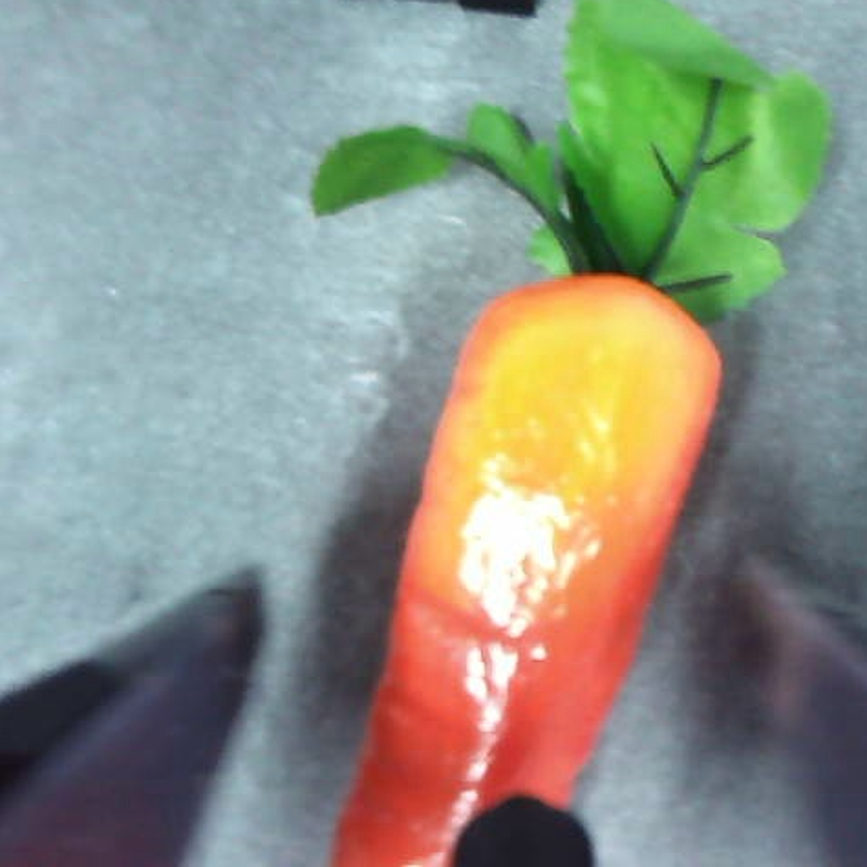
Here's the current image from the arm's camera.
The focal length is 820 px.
finger-to-carrot @ x=578, y=408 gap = 40 millimeters
